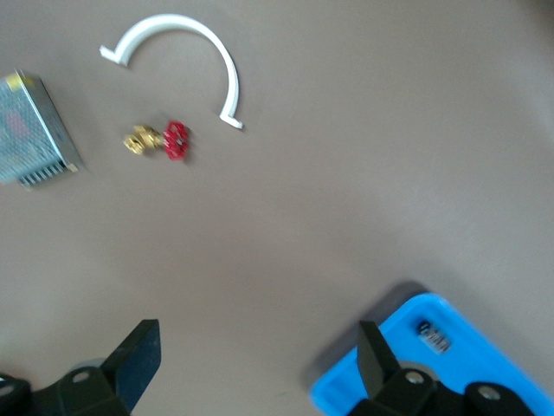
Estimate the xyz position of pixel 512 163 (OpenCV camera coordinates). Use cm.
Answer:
(33.2, -6.9, 47.4)

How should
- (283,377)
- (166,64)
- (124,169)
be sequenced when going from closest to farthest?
1. (166,64)
2. (124,169)
3. (283,377)

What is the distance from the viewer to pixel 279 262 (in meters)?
0.51

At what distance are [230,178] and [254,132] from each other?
0.07 metres

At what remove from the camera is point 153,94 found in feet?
1.50

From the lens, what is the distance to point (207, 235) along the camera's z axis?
1.657 ft

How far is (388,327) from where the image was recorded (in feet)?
1.65

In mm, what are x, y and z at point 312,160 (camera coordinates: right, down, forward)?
(46, -72, 477)

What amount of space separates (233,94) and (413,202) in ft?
0.97

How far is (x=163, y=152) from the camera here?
477 mm

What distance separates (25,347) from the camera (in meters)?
0.56

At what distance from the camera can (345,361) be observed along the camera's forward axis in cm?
51.6

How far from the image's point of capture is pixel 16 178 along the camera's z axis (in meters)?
0.47

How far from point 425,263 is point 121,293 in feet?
1.57

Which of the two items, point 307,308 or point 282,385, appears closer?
point 307,308

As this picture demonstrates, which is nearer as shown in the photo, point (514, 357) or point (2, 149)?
point (2, 149)

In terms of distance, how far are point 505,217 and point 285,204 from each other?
32.8 cm
